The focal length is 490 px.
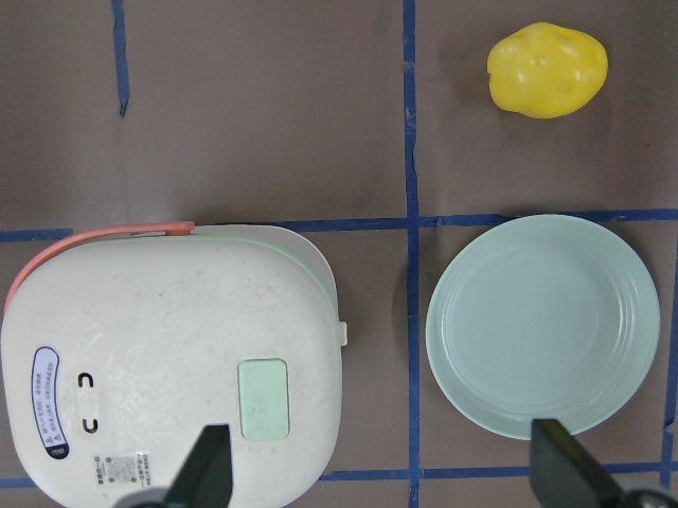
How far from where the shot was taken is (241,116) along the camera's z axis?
427 mm

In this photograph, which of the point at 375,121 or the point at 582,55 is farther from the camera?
the point at 375,121

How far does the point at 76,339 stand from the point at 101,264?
0.042 metres

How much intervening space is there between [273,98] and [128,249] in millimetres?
211

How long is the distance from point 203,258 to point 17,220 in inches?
11.16

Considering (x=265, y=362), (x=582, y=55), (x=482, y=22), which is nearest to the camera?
(x=265, y=362)

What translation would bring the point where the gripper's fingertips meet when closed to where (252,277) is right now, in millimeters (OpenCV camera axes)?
(-59, -45, 101)

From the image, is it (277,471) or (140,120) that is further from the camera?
(140,120)

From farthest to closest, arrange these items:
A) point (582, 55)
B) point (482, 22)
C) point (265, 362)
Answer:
point (482, 22), point (582, 55), point (265, 362)

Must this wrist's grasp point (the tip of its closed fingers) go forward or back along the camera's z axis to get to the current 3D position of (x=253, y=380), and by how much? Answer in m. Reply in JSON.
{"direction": "forward", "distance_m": 0.104}

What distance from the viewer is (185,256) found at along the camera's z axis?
265mm

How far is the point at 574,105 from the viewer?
0.383 metres

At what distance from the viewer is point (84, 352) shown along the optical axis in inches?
10.30

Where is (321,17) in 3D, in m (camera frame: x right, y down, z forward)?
(-0.017, -0.200, 0.415)

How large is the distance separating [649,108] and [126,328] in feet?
1.446

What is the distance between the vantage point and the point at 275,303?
0.262 m

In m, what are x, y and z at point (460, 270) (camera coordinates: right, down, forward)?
(0.102, 0.014, 0.424)

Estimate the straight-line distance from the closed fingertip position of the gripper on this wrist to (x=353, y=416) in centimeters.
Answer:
31.6

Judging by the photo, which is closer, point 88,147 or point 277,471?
point 277,471

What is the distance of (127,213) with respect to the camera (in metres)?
0.439

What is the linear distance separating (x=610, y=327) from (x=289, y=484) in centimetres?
31.9

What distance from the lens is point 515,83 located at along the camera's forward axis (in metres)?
0.377

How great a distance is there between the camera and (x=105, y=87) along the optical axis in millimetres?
426

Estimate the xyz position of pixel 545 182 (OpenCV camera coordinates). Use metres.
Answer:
(0.177, -0.062, 0.429)

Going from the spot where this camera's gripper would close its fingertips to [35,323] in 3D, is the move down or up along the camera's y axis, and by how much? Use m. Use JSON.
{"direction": "up", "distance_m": 0.021}

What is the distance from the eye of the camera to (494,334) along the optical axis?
1.443ft

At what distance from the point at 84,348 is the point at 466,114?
338 millimetres
